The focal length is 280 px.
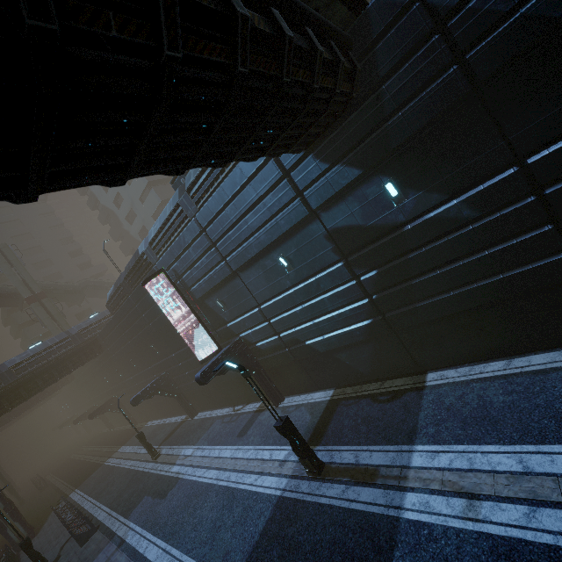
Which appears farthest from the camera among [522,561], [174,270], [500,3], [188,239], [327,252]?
[174,270]

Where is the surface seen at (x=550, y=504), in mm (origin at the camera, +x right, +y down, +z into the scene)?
(5751, 4775, 6004)

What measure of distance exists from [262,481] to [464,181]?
13896 millimetres

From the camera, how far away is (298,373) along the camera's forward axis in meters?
16.4

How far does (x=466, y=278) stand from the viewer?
9.47 m

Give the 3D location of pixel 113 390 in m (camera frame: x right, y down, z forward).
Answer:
(-21.91, 14.32, 36.81)

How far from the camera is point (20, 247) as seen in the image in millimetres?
51188

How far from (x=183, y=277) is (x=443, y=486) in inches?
629

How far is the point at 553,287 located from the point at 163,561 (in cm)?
1766

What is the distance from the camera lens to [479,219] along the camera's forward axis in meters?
8.76

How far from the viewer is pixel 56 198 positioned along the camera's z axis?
78.5 m

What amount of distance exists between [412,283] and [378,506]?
23.6 ft

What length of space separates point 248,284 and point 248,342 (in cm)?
407

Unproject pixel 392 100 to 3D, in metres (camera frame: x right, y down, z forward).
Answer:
(3.36, -5.41, 8.42)

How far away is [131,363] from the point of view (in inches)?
1160

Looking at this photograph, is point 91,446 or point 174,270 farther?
point 91,446

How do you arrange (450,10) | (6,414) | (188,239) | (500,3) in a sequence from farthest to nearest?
(6,414) > (188,239) > (450,10) > (500,3)

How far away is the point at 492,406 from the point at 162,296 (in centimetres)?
1960

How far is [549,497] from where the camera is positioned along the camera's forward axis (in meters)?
6.07

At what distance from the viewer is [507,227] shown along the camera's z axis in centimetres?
830

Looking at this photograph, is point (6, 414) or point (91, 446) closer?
point (6, 414)

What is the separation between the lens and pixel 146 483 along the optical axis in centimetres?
1941

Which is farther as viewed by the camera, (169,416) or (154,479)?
(169,416)
